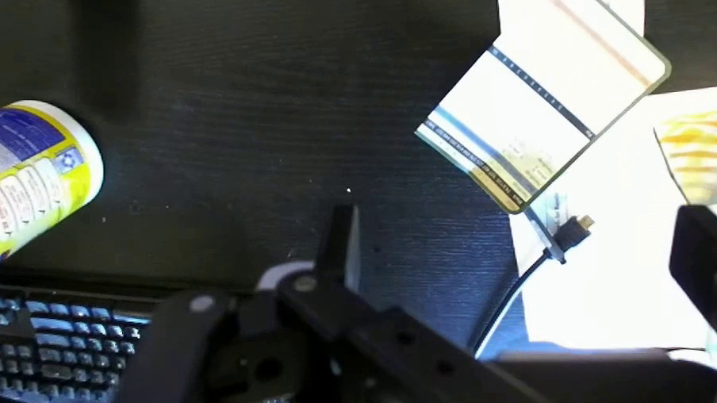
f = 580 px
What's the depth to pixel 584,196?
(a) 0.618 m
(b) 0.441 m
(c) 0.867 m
b
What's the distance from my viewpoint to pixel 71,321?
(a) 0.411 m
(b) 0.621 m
b
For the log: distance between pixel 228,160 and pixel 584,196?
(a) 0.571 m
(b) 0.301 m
b
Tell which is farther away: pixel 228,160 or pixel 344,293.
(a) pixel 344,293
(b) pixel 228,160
b
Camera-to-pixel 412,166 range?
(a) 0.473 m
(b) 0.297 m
a
